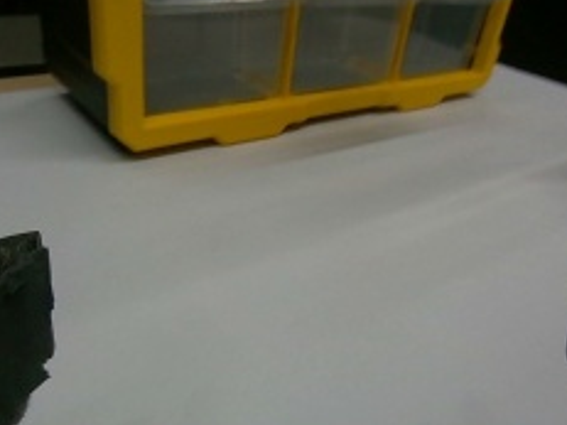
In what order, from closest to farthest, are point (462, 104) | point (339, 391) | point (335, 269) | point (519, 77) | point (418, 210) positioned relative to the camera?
point (339, 391), point (335, 269), point (418, 210), point (462, 104), point (519, 77)

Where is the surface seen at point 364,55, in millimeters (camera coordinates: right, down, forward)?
(66, -128, 446)

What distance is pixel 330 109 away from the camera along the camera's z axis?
1.437 feet

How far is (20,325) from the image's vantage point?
0.264 feet

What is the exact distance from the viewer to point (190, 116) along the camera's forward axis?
1.179 feet

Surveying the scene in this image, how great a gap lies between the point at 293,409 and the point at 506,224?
20.7cm

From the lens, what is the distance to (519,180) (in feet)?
1.295

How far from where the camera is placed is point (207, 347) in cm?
21.5

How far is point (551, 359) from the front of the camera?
0.237 metres

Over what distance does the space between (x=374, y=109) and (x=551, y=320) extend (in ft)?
0.890

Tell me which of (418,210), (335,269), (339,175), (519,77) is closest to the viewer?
(335,269)

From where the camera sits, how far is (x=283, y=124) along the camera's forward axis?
40.8 cm

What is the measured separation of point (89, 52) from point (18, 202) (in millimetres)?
108

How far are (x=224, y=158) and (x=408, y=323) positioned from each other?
179 mm

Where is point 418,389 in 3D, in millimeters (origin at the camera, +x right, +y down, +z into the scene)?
(54, 70, 211)

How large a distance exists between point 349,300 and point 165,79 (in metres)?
0.191

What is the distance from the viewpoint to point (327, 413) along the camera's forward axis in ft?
0.639

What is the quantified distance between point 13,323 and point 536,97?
598 millimetres

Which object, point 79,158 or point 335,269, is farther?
point 79,158

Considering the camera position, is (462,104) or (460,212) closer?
(460,212)

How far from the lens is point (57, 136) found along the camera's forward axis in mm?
364

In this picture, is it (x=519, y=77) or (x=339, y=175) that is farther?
(x=519, y=77)

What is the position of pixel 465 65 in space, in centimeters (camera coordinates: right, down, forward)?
(17.9, -14.5, 54.2)
